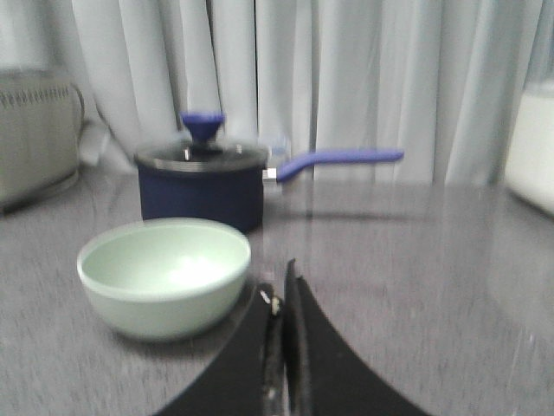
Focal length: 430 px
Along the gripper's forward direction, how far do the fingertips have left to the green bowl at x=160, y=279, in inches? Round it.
about 10 in
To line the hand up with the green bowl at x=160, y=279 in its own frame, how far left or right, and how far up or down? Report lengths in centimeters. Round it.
11 cm to the left, 14 cm down
